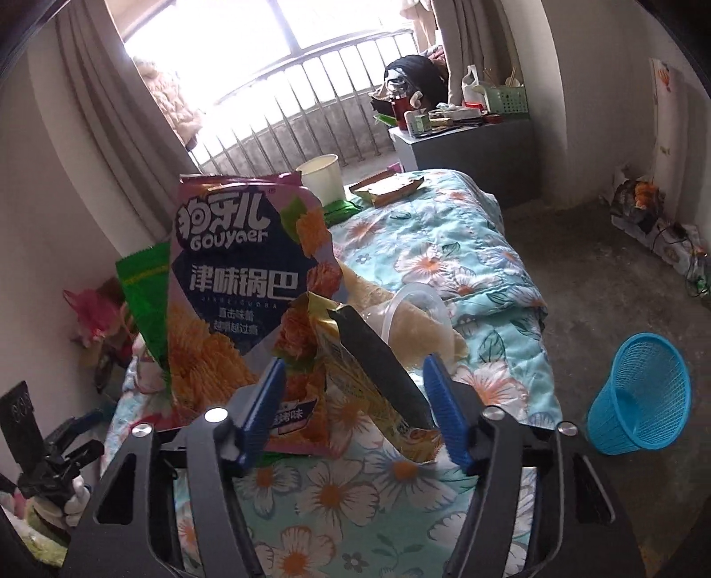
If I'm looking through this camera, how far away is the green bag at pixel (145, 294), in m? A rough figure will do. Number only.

0.19

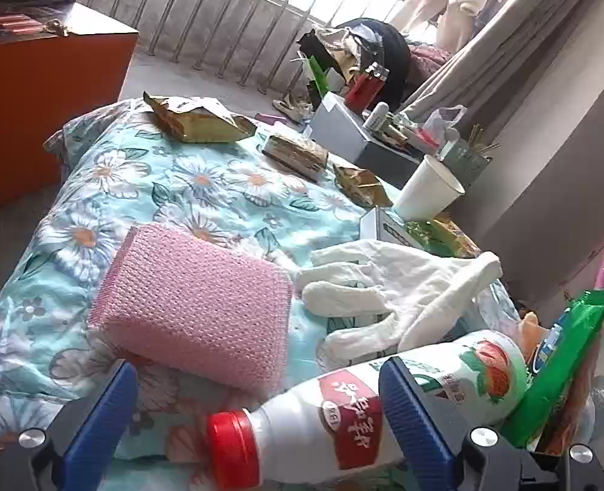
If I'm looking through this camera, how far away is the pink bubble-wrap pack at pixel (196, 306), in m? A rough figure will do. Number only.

0.18

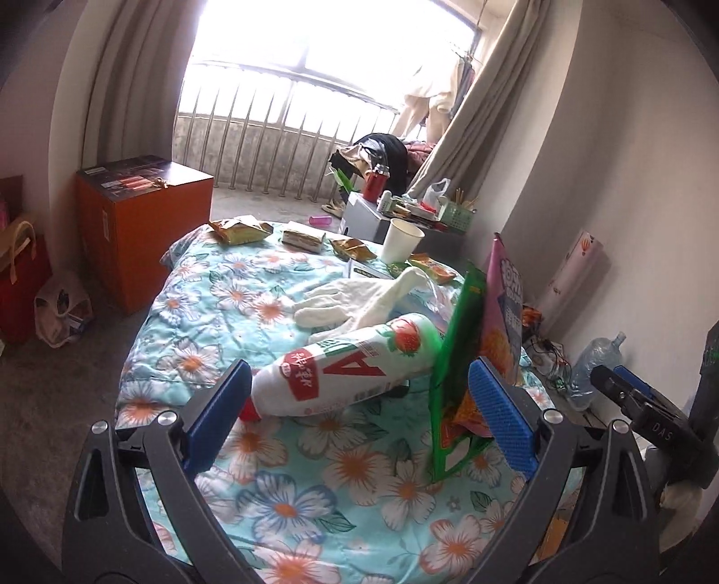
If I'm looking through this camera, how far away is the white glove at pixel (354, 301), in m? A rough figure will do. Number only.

0.35

